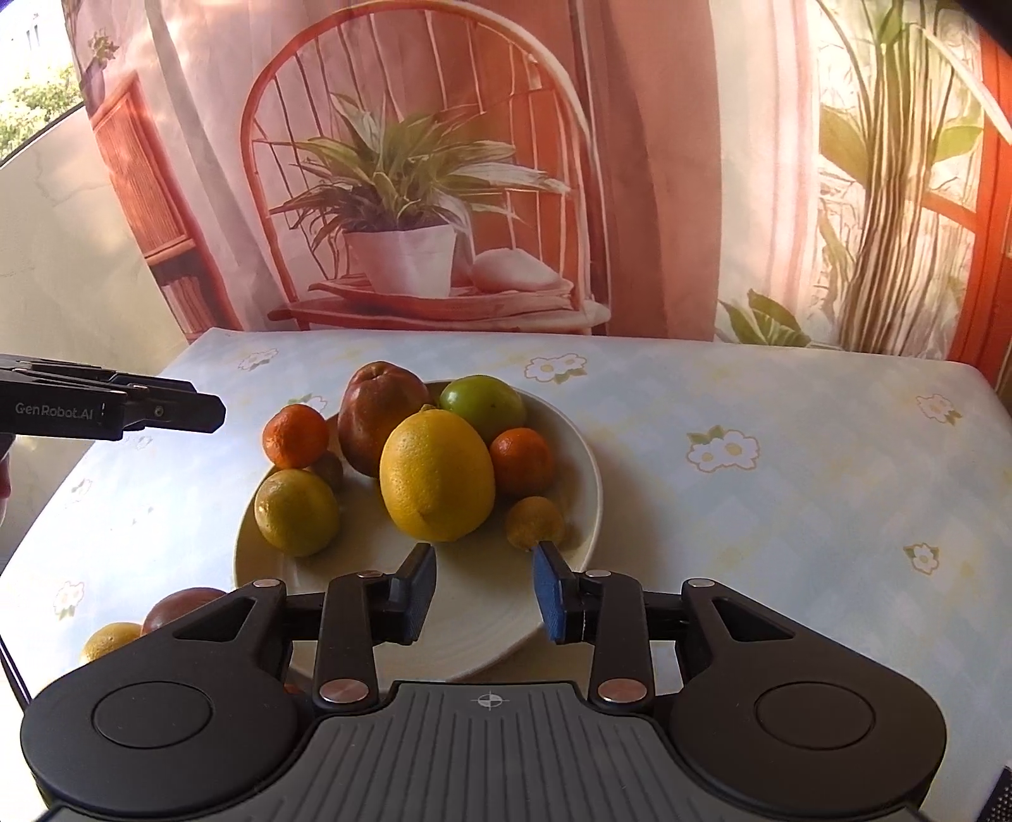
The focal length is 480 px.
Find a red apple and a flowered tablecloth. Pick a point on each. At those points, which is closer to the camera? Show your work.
Red apple: at (380, 417), depth ~ 25.1 cm
Flowered tablecloth: at (790, 504), depth ~ 21.5 cm
Comparison: 21.5 < 25.1
Closer: flowered tablecloth
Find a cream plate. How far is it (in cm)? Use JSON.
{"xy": [481, 639], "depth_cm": 19.1}
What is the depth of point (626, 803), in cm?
3.8
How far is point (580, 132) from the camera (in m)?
0.340
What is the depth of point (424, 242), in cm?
46.9
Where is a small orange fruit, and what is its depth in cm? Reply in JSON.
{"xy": [524, 461], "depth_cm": 23.3}
